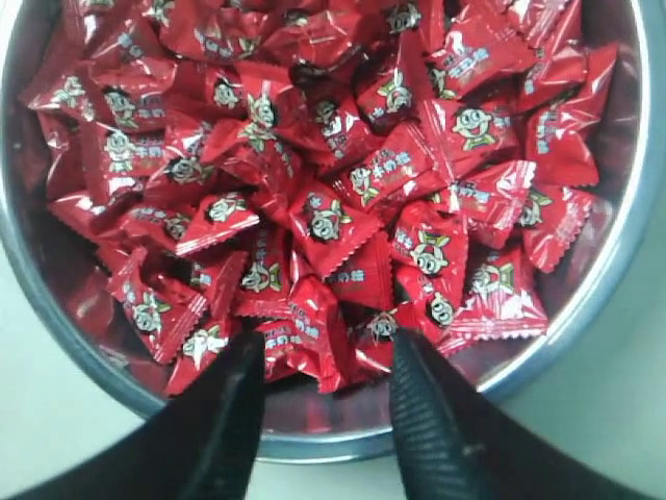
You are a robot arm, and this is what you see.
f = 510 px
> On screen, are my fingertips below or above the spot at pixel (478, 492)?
In the camera image, the fingertips are above the spot at pixel (478, 492).
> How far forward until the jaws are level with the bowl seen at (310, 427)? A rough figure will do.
3 centimeters or so.
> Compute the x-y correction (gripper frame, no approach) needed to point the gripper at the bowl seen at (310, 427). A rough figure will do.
Move the gripper 1 centimeter left and 4 centimeters down.
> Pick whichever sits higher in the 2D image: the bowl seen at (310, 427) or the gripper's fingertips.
The gripper's fingertips are higher in the 2D image.
